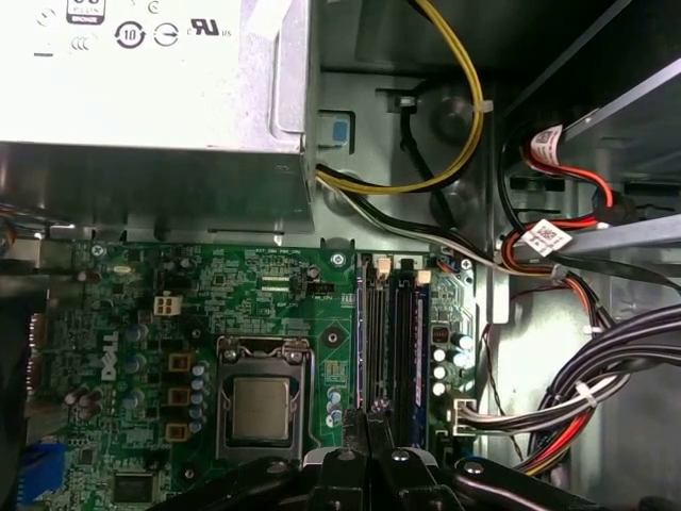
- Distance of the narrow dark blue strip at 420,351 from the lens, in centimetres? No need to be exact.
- That's 22 centimetres.
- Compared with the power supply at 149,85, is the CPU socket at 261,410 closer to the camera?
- no
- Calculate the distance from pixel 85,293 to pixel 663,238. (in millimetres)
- Somewhere around 260 millimetres.
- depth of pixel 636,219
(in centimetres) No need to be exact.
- About 16 centimetres from the camera.
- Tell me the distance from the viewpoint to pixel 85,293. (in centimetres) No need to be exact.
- It's about 23 centimetres away.
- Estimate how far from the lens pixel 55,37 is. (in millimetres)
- 95 millimetres from the camera.
